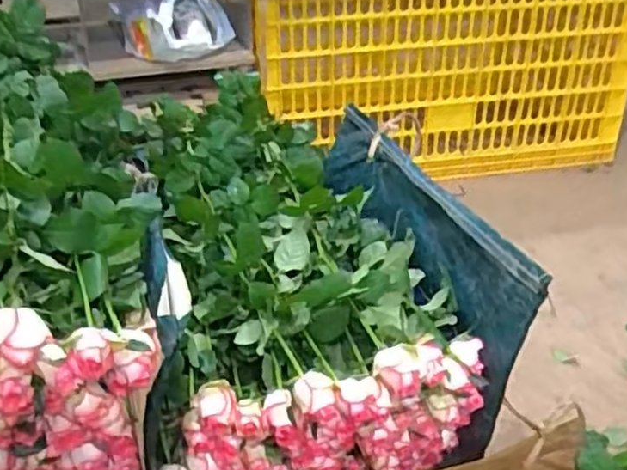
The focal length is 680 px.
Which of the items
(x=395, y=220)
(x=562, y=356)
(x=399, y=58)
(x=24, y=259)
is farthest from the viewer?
(x=399, y=58)

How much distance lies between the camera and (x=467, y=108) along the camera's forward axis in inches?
77.43

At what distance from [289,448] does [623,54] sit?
1.723 meters

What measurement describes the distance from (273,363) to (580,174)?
1566 mm

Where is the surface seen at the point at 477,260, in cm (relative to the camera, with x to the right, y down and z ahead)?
(19.7, 3.2, 82.3)

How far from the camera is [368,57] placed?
1866 mm

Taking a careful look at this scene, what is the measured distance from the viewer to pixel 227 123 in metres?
1.006

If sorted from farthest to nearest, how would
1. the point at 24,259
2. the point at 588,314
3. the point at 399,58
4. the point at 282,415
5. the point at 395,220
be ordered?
the point at 399,58 → the point at 588,314 → the point at 395,220 → the point at 282,415 → the point at 24,259

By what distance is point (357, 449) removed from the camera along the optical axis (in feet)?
2.522

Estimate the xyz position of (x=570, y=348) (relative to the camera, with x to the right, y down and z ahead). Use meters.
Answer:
(0.476, 0.211, 1.266)

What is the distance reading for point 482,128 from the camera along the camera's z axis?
6.545ft

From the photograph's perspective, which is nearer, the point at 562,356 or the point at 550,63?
the point at 562,356

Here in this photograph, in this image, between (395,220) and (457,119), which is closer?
(395,220)

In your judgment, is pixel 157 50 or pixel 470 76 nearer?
pixel 157 50

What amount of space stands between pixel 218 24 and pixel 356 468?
1207 mm

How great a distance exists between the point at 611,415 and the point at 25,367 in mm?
939

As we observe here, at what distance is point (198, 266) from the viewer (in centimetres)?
94.1

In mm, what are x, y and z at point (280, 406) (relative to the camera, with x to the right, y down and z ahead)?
(-34, 181, 702)

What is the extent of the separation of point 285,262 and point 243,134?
0.350m

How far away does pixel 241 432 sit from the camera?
2.283 ft

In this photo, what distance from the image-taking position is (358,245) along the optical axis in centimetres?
90.9

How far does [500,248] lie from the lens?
2.608ft

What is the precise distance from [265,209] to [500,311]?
35.1 cm
